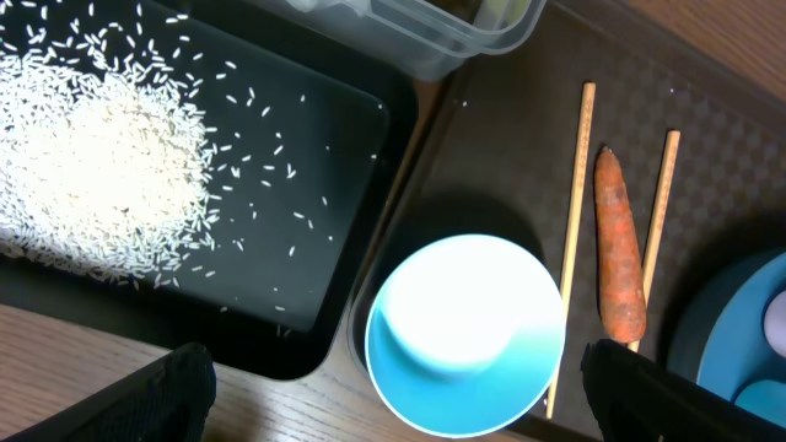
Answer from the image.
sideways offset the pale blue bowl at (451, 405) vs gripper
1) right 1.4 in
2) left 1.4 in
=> 1) right 1.4 in
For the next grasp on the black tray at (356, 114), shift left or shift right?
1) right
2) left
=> 2) left
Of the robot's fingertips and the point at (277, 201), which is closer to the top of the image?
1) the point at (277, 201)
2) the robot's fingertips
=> 1) the point at (277, 201)
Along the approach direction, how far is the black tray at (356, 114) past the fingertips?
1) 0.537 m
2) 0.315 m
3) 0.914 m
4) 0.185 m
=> 4) 0.185 m
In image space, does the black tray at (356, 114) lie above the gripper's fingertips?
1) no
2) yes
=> 2) yes
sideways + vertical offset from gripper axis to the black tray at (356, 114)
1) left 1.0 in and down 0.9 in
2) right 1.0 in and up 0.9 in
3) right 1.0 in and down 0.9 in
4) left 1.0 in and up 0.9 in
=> 4) left 1.0 in and up 0.9 in
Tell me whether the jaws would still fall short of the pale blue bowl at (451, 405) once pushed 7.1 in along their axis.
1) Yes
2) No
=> 2) No
